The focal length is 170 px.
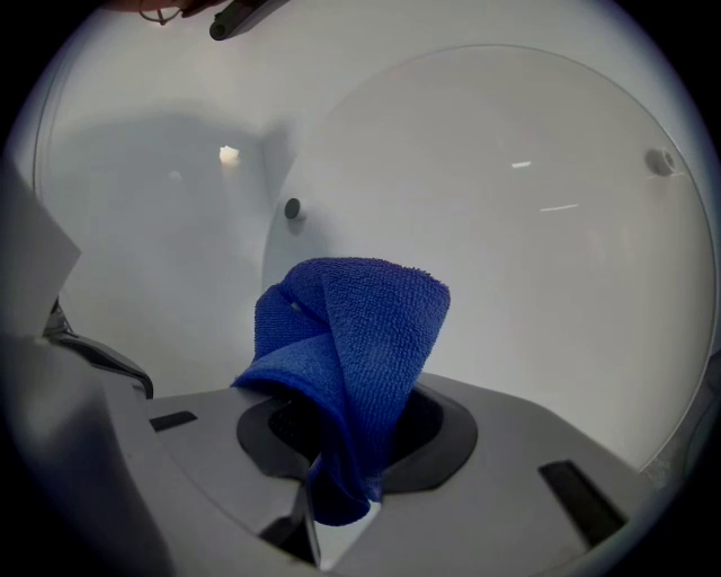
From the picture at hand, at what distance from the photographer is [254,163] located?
19.26 inches

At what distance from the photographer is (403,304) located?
78 millimetres

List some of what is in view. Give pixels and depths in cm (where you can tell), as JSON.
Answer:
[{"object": "cloth", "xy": [353, 333], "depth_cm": 8.4}, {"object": "lid", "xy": [531, 225]}]

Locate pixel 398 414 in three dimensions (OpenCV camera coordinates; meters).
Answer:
(0.018, 0.064, 0.072)

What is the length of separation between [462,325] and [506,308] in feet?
0.347

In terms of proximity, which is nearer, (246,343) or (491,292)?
(491,292)

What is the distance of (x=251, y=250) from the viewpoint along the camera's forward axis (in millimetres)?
521

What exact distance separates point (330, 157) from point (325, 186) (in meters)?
0.082

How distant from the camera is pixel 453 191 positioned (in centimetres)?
30.5

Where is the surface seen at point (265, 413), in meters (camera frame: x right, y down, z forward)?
(-0.037, 0.050, 0.052)

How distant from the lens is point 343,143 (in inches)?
14.40

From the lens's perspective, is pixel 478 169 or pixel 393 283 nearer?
pixel 393 283

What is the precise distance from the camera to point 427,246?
1.192 feet

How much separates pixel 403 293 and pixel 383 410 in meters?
0.058

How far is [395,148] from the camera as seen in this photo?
32.1 centimetres

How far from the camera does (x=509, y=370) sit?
12.00 inches

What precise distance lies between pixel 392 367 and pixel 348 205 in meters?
0.429

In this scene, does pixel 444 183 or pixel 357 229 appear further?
pixel 357 229
